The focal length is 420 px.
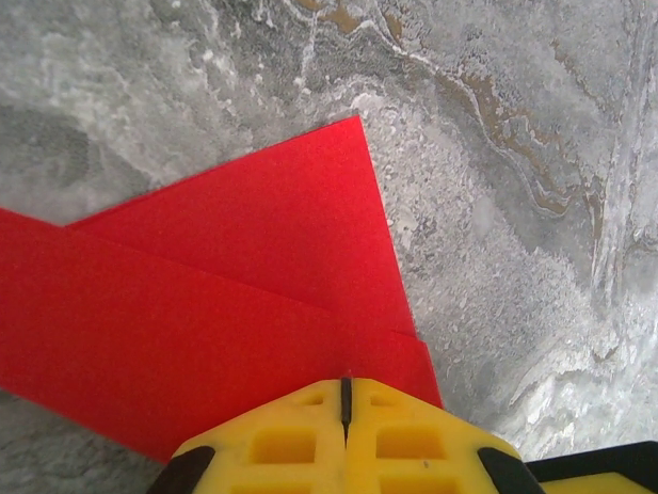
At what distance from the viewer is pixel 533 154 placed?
142mm

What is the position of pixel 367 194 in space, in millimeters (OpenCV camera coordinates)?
(9, -12, 94)

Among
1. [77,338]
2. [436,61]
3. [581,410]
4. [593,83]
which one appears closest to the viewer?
[77,338]

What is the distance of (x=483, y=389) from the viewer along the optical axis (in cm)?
13.8

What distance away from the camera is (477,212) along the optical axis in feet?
0.407

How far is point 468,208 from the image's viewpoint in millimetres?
121

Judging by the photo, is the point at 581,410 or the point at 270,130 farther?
the point at 581,410

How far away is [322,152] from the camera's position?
8.5 centimetres

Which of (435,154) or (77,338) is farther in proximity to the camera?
(435,154)

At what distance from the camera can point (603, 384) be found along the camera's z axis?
0.218 meters

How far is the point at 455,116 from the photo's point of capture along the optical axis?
0.369ft

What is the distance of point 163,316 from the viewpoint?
0.068 metres

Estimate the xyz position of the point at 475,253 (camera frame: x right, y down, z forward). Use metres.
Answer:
(0.044, 0.002, 0.126)

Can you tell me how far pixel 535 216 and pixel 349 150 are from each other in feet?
0.302

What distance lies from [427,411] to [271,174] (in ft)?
0.168

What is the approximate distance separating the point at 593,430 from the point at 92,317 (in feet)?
0.816

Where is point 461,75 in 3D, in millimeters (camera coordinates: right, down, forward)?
(36, -47, 112)

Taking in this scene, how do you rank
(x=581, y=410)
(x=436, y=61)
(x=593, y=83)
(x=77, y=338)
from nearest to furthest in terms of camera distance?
1. (x=77, y=338)
2. (x=436, y=61)
3. (x=593, y=83)
4. (x=581, y=410)

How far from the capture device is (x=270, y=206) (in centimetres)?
7.9

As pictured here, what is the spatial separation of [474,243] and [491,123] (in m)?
0.036

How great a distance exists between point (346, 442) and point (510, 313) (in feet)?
0.328

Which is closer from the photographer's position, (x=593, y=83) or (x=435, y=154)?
(x=435, y=154)

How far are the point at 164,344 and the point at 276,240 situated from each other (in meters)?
0.027
